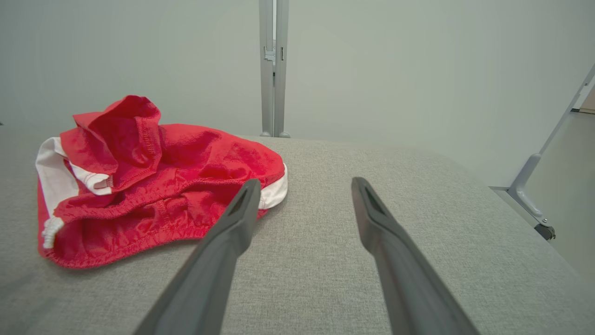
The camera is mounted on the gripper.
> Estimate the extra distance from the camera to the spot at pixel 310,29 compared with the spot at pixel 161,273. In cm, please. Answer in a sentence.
The depth of the spot at pixel 310,29 minus the depth of the spot at pixel 161,273 comes out to 43.1 cm.
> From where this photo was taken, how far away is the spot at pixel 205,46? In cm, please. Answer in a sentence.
The spot at pixel 205,46 is at a depth of 64.9 cm.
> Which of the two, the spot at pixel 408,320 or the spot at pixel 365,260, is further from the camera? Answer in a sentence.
Depth comparison of the spot at pixel 408,320 and the spot at pixel 365,260: the farther is the spot at pixel 365,260.
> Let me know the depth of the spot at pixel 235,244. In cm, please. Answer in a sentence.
The spot at pixel 235,244 is at a depth of 8.0 cm.
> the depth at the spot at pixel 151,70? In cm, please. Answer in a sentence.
The depth of the spot at pixel 151,70 is 68.4 cm.
